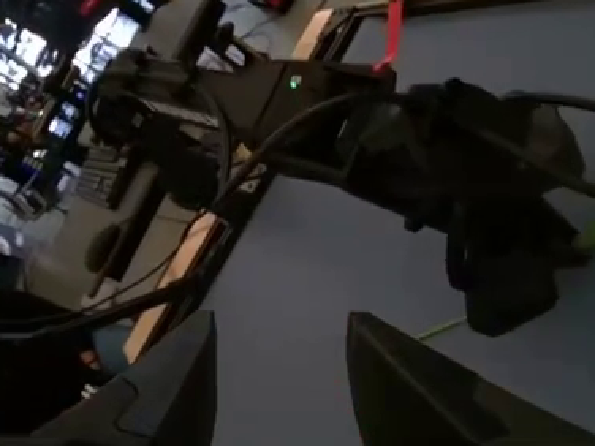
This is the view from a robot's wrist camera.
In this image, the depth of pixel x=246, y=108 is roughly 37.6cm.
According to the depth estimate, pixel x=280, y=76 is 37.0cm from the camera.
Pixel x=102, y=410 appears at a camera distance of 6.1cm.
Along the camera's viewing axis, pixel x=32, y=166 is 414.1cm out.
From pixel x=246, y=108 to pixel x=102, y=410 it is 33.3cm.
